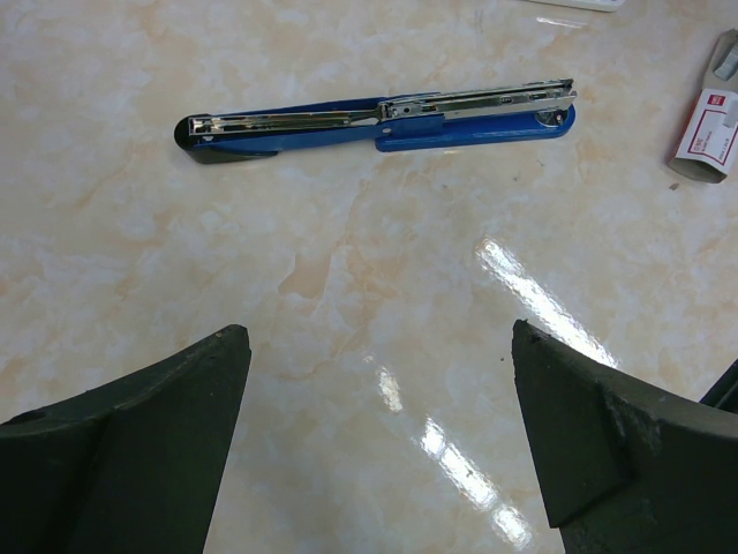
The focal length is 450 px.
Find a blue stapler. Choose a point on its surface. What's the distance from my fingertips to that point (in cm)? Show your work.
Where the fingertips would meet: at (377, 335), depth ≈ 14.9 cm
Blue stapler: at (536, 110), depth ≈ 32.3 cm
Forward = object depth - fingertip depth = 32.3 - 14.9 = 17.4 cm
Right of the fingertips ≈ 11.6 cm
Down from the fingertips ≈ -14.0 cm
Straight-line distance = √(forward² + right² + down²) = √(17.4² + 11.6² + (-14.0)²) = 25.2 cm
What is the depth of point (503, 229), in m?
0.324
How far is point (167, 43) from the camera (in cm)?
34.8
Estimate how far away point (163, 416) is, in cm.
9.2
